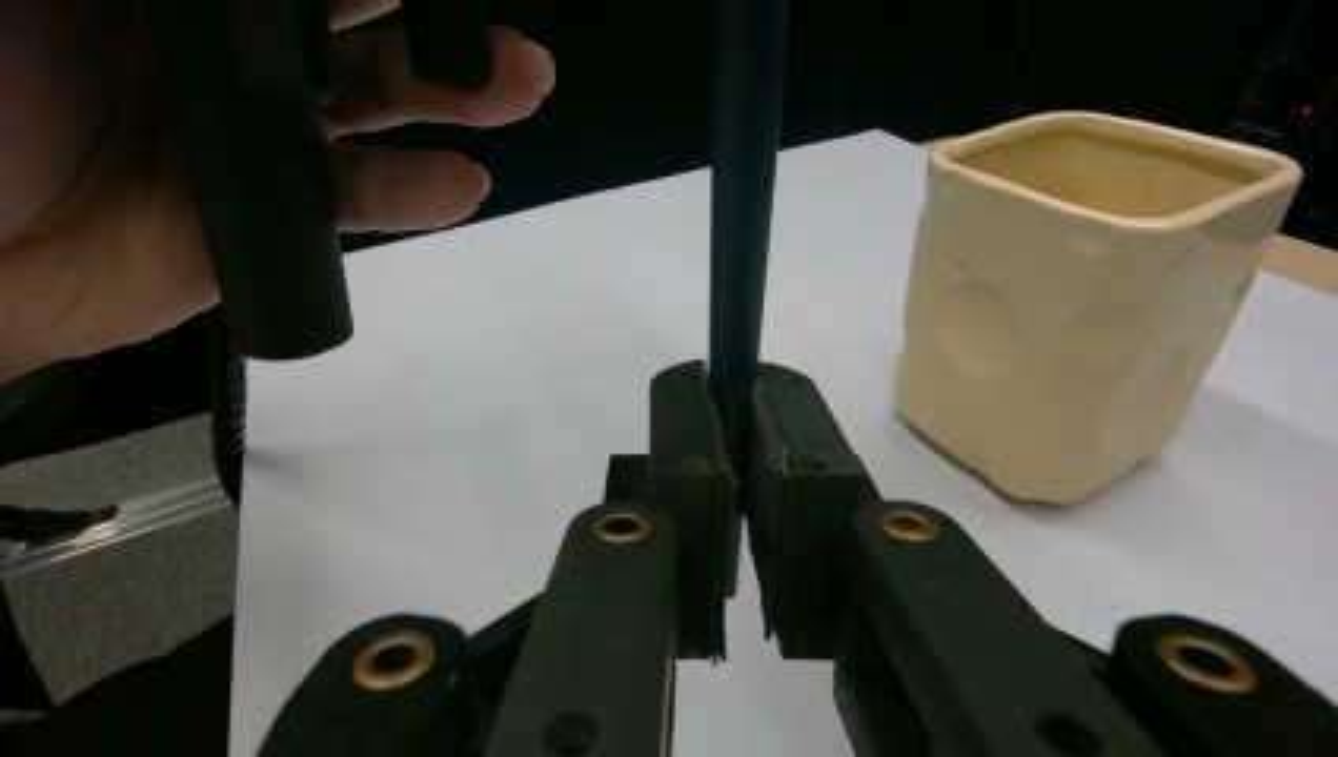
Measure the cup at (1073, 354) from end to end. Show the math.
Real size ≈ 13.2 cm
Edge pixels: (1041, 499), (1125, 121)
Apparent size = sqrt((1125 - 1041)^2 + (499 - 121)^2) = 387 px
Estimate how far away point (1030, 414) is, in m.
0.215
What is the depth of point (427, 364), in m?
0.343
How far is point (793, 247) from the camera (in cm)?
42.1
